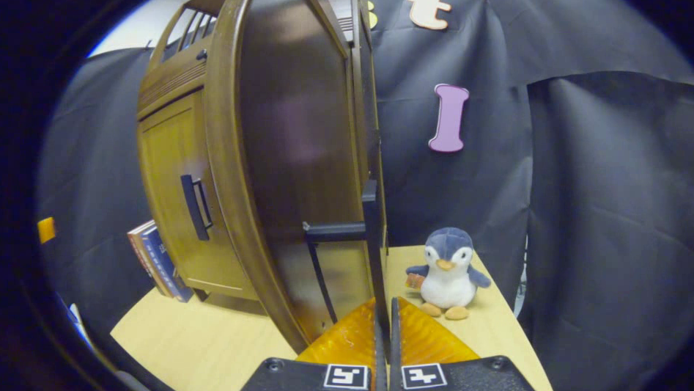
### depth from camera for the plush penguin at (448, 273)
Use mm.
410 mm.

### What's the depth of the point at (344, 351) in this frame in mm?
78 mm, roughly.

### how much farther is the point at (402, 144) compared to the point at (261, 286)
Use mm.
The gap is 738 mm.

